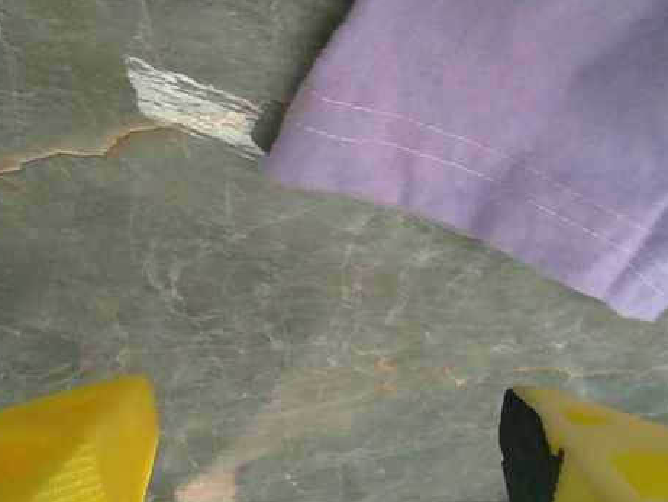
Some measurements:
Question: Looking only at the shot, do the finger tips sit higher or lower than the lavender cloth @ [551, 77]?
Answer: Lower

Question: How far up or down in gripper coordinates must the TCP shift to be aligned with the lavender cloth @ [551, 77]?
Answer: Up by 4.3 centimeters

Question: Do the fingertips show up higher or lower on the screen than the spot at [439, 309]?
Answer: Lower

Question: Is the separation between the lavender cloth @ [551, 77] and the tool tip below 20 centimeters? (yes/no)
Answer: Yes

